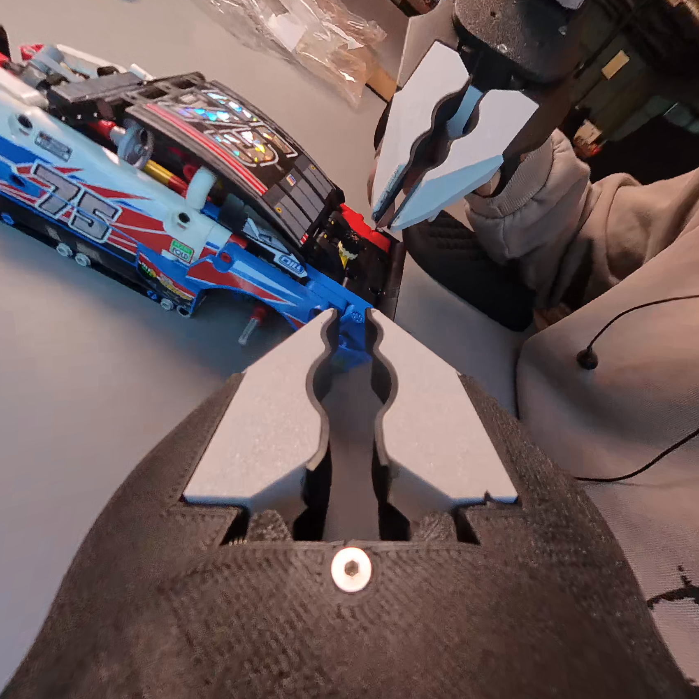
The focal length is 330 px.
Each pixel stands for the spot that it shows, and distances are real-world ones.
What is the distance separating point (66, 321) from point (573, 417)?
0.324 meters

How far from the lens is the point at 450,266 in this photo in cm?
33.0

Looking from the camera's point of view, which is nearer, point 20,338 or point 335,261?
point 20,338

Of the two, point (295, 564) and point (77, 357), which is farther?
point (77, 357)

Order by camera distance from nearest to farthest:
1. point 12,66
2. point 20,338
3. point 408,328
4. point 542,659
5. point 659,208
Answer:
point 542,659 < point 20,338 < point 12,66 < point 408,328 < point 659,208

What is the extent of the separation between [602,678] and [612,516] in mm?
215

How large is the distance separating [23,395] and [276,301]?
0.323 feet

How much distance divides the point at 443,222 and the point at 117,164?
317 millimetres

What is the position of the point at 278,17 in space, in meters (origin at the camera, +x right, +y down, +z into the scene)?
(-0.089, -0.425, 0.415)

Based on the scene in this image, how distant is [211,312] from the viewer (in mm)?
181

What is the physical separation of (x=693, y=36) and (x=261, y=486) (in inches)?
282.60

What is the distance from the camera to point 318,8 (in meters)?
0.442

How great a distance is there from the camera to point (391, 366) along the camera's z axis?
0.099 meters

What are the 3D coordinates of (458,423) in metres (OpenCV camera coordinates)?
(0.027, 0.018, 0.080)

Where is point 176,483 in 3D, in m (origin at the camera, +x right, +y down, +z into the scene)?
(-0.034, 0.027, 0.067)

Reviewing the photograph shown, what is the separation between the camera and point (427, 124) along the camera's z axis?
6.12 inches

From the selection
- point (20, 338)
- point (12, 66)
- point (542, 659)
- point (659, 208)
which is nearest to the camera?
point (542, 659)

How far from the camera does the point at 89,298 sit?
15.2cm

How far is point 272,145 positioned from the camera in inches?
6.74

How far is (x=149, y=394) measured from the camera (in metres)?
0.145

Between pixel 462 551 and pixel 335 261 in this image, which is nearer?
pixel 462 551

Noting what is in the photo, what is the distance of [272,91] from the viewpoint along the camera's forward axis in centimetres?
36.7

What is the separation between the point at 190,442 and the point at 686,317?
1.023 feet
